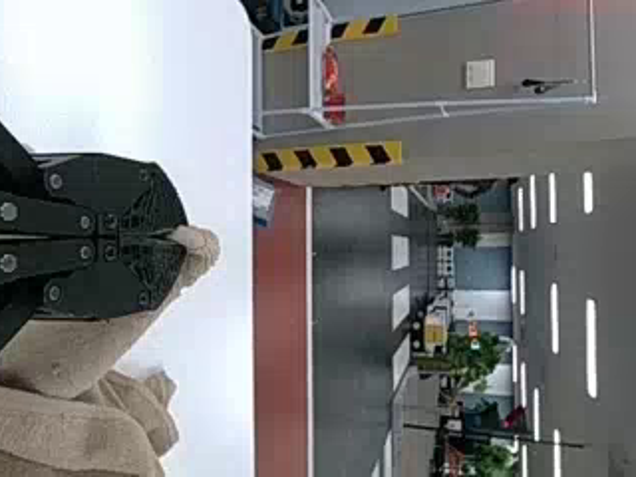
foreground pick, pixel (593,120) vs pixel (472,297)	pixel (593,120)
pixel (394,348) depth	21.9 feet
lens-to-pixel (553,275) distance	25.4 feet
pixel (257,271) camera distance	8.1 feet
camera range to pixel (404,90)	6.6 feet
